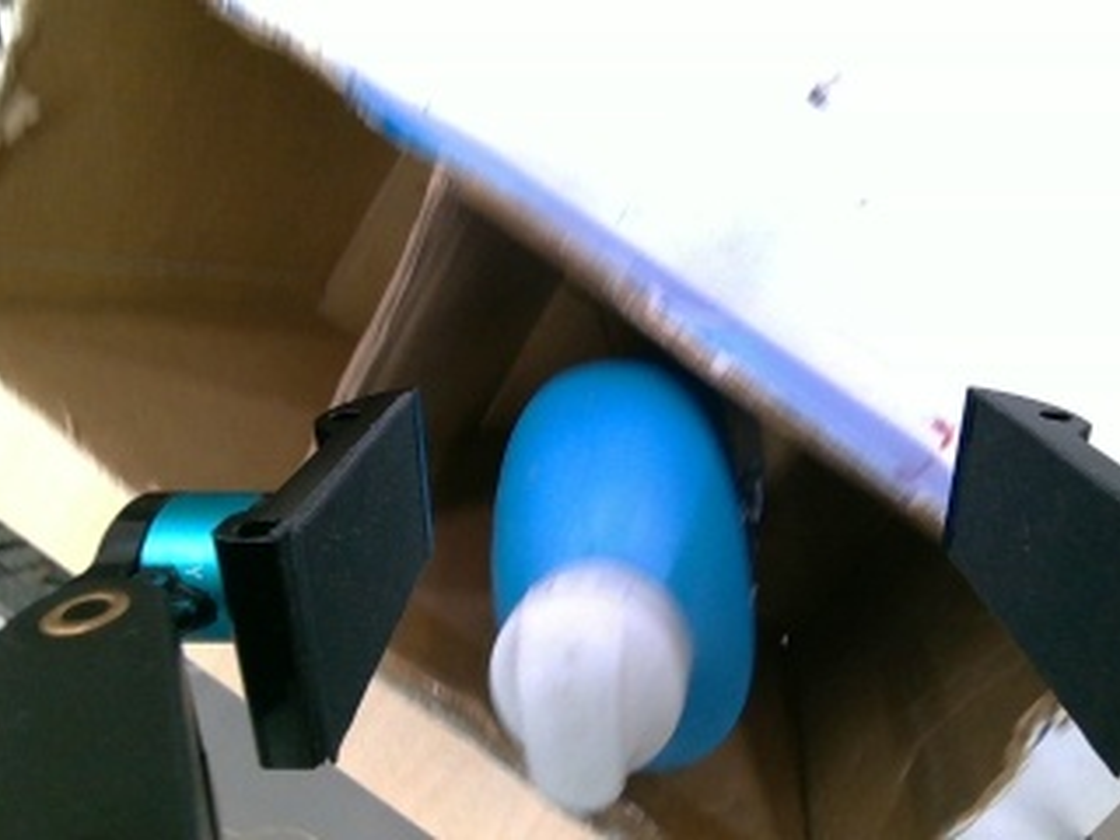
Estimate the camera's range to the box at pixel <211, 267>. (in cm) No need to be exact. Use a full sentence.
The depth of the box at pixel <211, 267> is 25 centimeters.
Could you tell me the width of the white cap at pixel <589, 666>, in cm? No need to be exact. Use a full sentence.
To fit around the white cap at pixel <589, 666>, the fingers should spread 3 centimeters.
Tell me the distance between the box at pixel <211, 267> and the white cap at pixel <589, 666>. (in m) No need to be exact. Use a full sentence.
The real-world distance between the box at pixel <211, 267> and the white cap at pixel <589, 666> is approximately 0.20 meters.
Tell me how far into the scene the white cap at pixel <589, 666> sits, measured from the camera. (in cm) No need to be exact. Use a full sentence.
In camera coordinates, the white cap at pixel <589, 666> has a depth of 12 centimeters.
